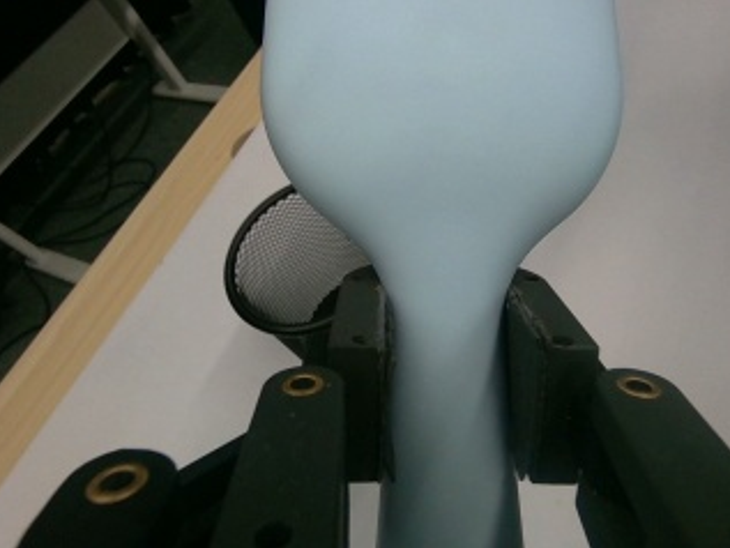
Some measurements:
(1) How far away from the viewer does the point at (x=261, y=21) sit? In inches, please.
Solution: 59.5in.
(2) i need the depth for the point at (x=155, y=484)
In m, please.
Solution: 0.058m.
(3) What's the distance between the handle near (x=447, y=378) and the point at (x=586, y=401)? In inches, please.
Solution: 0.9in.
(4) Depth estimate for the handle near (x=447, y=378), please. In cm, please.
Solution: 8.4cm.
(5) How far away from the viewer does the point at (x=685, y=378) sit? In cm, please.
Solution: 24.9cm.
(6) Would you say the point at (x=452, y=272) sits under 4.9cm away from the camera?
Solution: No.
